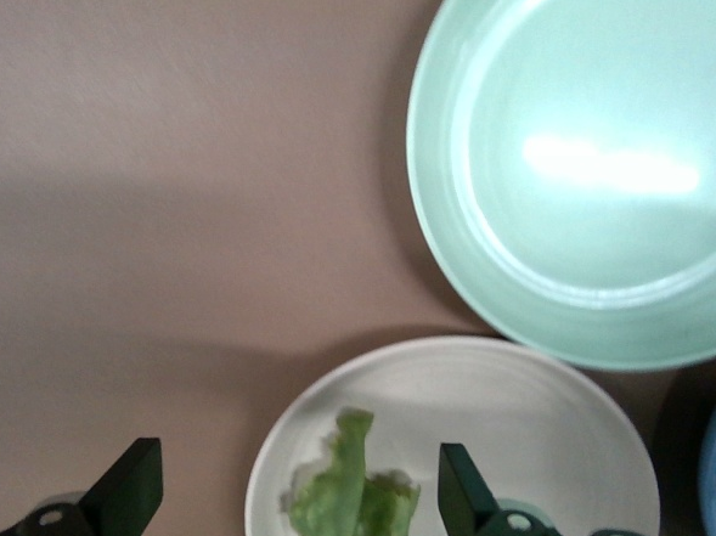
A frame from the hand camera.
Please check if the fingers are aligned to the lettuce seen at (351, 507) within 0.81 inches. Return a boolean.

False

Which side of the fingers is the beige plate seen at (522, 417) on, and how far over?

Right by 4.1 inches.

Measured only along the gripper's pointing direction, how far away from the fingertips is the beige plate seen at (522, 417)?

2.6 inches.

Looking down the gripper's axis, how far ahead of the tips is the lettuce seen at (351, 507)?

2.0 inches.

